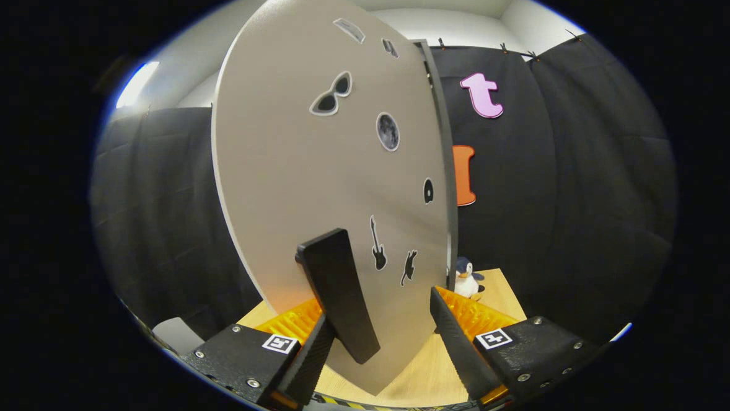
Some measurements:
<question>Given the surface at <472, 83> and the surface at <514, 333>, return the one closer to the camera.
[A] the surface at <514, 333>
[B] the surface at <472, 83></question>
<answer>A</answer>
<question>Given the surface at <245, 272> and the toy penguin seen at <468, 278>, return the one closer to the camera.
[A] the surface at <245, 272>
[B] the toy penguin seen at <468, 278></question>
<answer>B</answer>
<question>Given the surface at <455, 228> and the surface at <447, 97>, return the one closer to the camera.
[A] the surface at <447, 97>
[B] the surface at <455, 228></question>
<answer>B</answer>
<question>Calculate the distance from the surface at <481, 297> to the toy penguin seen at <468, 278>.
[A] 4.5 in
[B] 9.6 in</question>
<answer>A</answer>
<question>the depth at the surface at <481, 297>?
[A] 12.0 in
[B] 23.4 in</question>
<answer>B</answer>
<question>From this vantage point, how far off is the surface at <543, 137>?
[A] 22.0 in
[B] 11.3 in</question>
<answer>A</answer>
<question>Please estimate how far the surface at <455, 228> lies from the surface at <447, 97>.
[A] 25.5 in
[B] 49.8 in</question>
<answer>A</answer>
